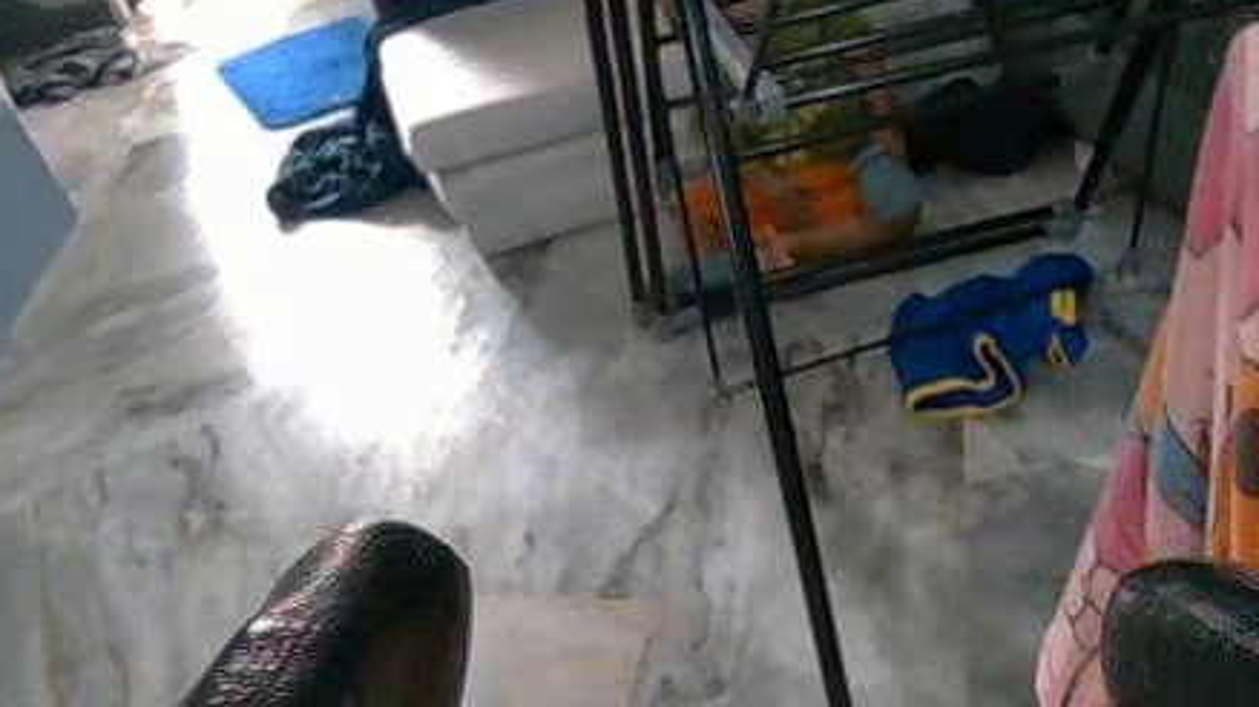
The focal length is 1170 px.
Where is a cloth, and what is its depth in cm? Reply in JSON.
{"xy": [967, 343], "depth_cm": 128.3}
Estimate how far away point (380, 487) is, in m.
1.31
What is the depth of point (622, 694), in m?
1.05
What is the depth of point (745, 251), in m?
0.72
